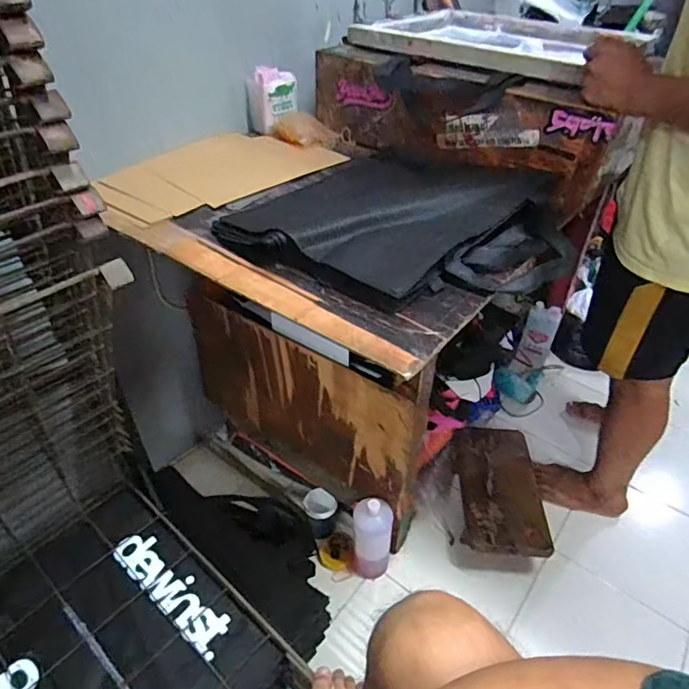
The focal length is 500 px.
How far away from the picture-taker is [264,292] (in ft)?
2.090

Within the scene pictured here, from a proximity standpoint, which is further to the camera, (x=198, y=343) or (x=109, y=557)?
(x=198, y=343)

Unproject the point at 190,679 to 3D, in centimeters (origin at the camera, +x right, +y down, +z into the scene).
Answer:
(-22.8, 49.9, 74.2)

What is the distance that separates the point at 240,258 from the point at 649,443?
0.934 meters

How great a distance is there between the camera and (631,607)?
1106 millimetres

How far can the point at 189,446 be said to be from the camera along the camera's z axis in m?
1.364

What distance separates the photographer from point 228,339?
44.57 inches

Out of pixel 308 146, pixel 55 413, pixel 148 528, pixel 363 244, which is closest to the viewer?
pixel 363 244

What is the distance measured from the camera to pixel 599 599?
1.131m

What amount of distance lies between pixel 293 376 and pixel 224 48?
0.686 m

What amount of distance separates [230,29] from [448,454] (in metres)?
1.107

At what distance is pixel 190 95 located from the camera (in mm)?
1032

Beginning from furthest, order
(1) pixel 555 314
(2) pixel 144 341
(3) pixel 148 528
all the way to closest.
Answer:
(1) pixel 555 314, (2) pixel 144 341, (3) pixel 148 528

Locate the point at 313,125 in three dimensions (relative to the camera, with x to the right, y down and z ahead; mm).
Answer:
(-69, -482, 1100)

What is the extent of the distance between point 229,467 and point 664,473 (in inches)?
49.28

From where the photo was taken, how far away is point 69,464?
0.883 metres

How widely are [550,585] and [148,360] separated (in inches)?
42.47

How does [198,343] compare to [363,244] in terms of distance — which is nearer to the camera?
[363,244]

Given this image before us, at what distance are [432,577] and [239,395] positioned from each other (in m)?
0.623

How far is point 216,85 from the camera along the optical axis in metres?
1.039

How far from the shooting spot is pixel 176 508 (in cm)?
104.0

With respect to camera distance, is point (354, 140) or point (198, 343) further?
point (198, 343)

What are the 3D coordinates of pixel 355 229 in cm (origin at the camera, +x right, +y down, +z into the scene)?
(1.5, -15.6, 68.0)
